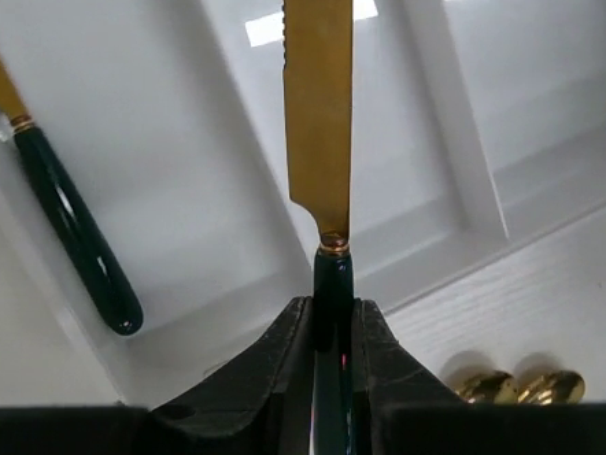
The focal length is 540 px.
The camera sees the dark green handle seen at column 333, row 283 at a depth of 13.3 centimeters.
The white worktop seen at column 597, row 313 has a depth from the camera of 28.2 centimeters.
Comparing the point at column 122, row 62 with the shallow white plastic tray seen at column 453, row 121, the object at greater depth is the shallow white plastic tray seen at column 453, row 121.
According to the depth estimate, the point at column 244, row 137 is 21.6 centimeters from the camera.
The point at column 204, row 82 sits 20.8 centimeters from the camera.
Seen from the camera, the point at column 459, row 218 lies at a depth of 24.9 centimeters.
